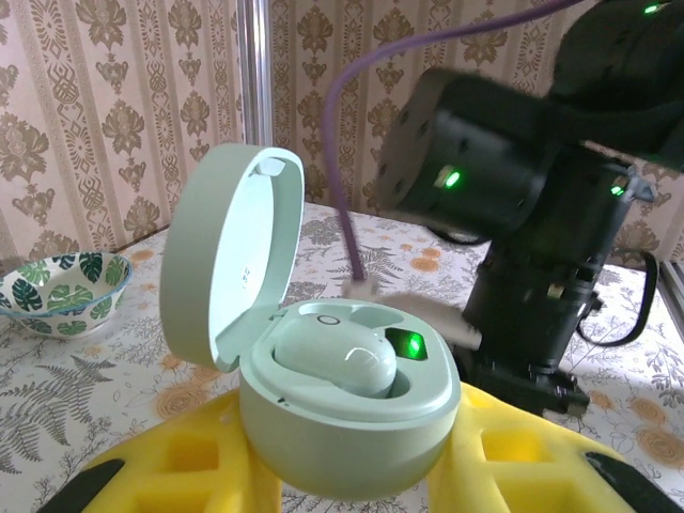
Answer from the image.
Is point (554, 181) nearer the camera than the open mint-green charging case @ (342, 422) is?
[1] No
[2] Yes
[1]

Let me check the distance from the open mint-green charging case @ (342, 422) to point (463, 64).
[1] 135.5 centimeters
[2] 68.8 centimeters
[3] 267.2 centimeters
[2]

Can you tell how far point (606, 52) is from the camera?
[1] 10.9 centimeters
[2] 6.5 centimeters
[3] 18.2 centimeters
[3]

I'm checking: point (498, 358) further than 9.3 centimeters from the camera?
[1] Yes
[2] No
[1]

Depth check: is point (3, 150) in front of point (463, 64) from the camera's point of view?
[1] No
[2] Yes
[2]

What's the depth of point (41, 405) in this frame?
[1] 55.1 centimeters
[2] 34.3 centimeters
[2]

